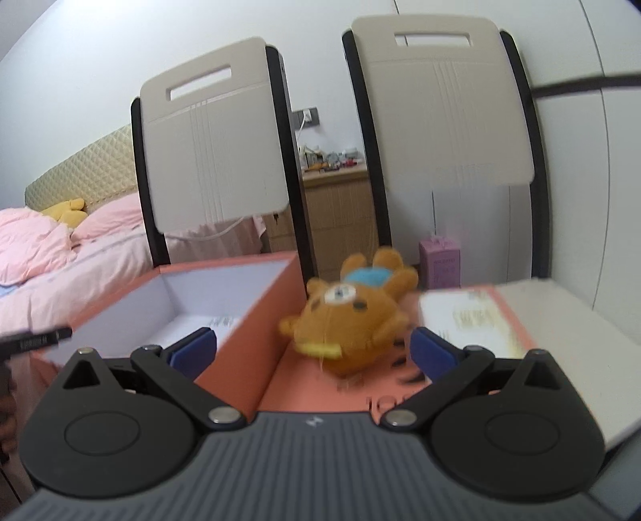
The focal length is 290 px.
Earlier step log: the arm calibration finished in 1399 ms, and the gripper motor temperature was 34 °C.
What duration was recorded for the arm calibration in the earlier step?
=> The arm calibration was recorded as taking 1399 ms.
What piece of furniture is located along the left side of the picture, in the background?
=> It is a bed with pink bedding and a quilted headboard.
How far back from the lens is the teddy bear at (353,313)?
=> Depth: 284 mm.
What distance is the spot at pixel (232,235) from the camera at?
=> 972 mm from the camera.
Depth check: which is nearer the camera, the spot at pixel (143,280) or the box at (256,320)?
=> The box at (256,320), by the look of it.
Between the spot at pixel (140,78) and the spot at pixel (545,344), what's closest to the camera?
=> Going with the spot at pixel (545,344).
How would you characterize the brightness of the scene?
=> Bright and evenly lit.
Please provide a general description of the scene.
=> The photo shows a bedroom viewed from behind a dark gripper with two upright, pale panels. An orange-brown plush toy rests in front of the gripper, near an open box with a white interior. A bed with pink bedding, a wooden cabinet and white walls are visible in the background.
